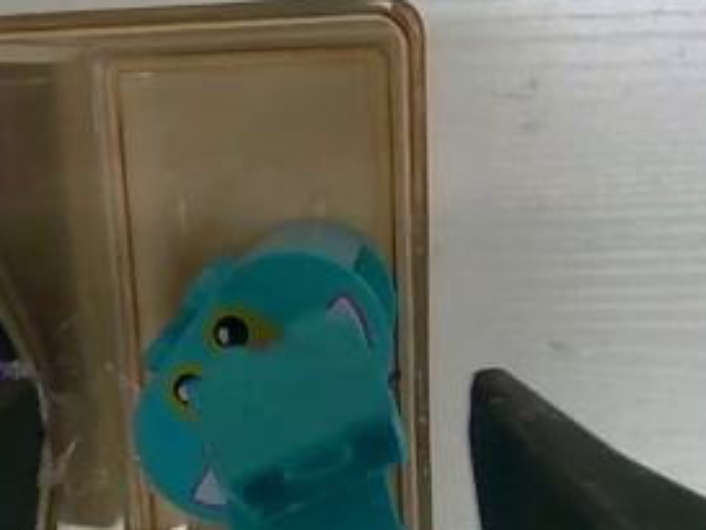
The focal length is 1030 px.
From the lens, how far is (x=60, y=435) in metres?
0.20

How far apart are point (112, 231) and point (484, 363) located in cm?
9.0

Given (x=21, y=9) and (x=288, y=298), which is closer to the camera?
(x=288, y=298)

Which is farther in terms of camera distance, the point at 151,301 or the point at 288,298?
the point at 151,301

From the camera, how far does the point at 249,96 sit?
8.81 inches

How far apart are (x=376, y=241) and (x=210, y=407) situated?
0.06 meters

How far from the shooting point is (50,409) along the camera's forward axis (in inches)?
7.90

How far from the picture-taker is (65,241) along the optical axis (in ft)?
0.72

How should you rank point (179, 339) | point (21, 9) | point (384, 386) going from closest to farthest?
point (384, 386) < point (179, 339) < point (21, 9)

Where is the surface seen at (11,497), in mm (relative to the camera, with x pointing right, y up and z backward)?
(-44, -30, -130)

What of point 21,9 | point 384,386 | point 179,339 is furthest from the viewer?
point 21,9

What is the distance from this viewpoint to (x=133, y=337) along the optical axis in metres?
0.24

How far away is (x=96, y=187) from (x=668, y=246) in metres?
0.13

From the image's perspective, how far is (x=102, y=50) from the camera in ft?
0.72

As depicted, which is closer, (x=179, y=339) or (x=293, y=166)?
(x=179, y=339)

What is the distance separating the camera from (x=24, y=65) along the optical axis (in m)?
0.19

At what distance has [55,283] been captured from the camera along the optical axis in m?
0.21

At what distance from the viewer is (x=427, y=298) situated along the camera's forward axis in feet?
0.75

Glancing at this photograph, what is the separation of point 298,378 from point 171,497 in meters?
0.04

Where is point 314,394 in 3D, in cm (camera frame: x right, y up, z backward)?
(-0.7, -2.3, -18.3)

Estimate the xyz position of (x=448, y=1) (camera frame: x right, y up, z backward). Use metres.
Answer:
(0.020, 0.056, -0.217)

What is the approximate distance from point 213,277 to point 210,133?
0.04 metres

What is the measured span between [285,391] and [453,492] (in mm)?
74
